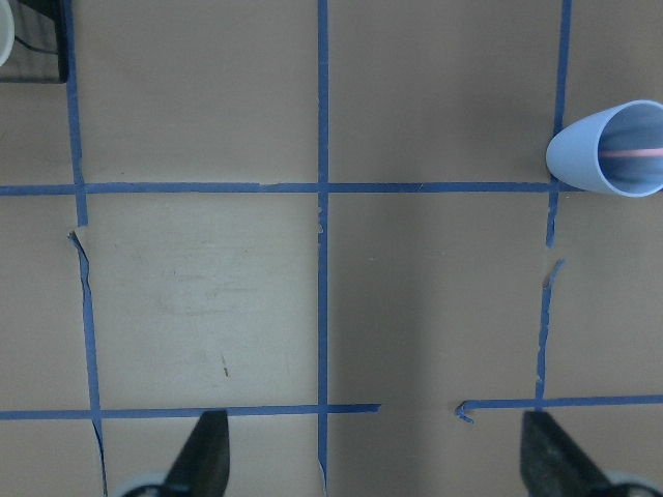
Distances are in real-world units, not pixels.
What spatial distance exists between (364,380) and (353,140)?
26.1 centimetres

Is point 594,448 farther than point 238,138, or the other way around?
point 594,448

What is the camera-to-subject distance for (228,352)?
525 millimetres

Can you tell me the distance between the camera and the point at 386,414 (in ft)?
1.79

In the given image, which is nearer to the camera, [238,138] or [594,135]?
[594,135]

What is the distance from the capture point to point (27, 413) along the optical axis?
1.721 ft

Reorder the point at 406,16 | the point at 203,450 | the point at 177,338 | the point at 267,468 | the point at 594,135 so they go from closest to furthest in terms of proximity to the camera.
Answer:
the point at 203,450 → the point at 594,135 → the point at 406,16 → the point at 177,338 → the point at 267,468

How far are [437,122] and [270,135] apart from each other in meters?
0.17

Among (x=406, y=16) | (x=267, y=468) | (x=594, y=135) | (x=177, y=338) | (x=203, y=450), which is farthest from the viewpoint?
(x=267, y=468)

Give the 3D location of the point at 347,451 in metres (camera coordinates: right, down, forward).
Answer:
(0.008, 0.234, 0.553)

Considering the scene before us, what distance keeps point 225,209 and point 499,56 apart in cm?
31.6

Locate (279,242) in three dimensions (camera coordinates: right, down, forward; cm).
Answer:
(-6.4, -0.5, 50.6)

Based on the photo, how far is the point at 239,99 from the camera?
47.7 centimetres

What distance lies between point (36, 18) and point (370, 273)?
1.321 feet

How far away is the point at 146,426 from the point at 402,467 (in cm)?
29.2

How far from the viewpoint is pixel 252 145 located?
48.6 centimetres

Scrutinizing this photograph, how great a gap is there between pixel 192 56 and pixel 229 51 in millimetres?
36

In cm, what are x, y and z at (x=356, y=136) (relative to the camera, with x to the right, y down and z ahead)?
(1.7, -11.3, 49.0)

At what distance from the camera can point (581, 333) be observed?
54.1 centimetres

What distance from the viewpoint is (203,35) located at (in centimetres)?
46.4

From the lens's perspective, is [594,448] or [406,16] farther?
[594,448]

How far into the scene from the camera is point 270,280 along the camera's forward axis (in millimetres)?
513

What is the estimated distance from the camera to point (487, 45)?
0.48 meters
